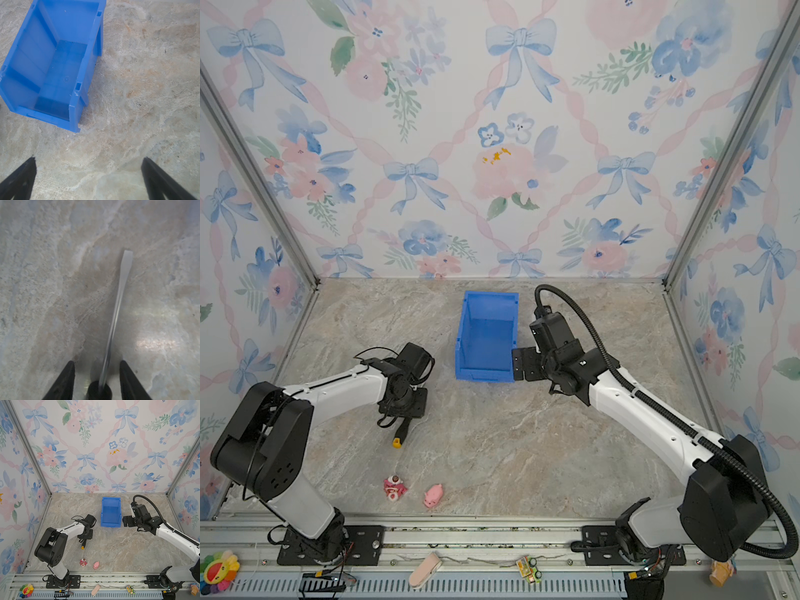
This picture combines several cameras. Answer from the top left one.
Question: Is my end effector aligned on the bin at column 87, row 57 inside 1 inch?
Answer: no

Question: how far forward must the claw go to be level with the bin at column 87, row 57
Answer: 5.3 inches

